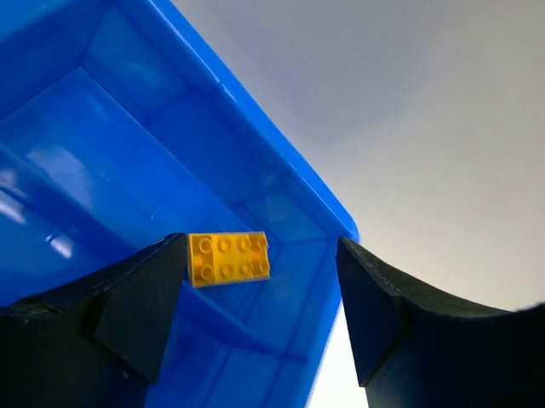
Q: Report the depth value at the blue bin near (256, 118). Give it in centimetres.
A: 17.2cm
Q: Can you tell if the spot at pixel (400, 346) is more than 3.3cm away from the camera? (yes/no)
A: yes
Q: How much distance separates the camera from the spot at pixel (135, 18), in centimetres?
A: 15.1cm
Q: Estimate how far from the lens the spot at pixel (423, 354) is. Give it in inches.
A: 2.5in
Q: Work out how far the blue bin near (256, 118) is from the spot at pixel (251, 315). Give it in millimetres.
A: 130mm
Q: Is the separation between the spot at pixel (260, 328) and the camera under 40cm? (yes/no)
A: yes
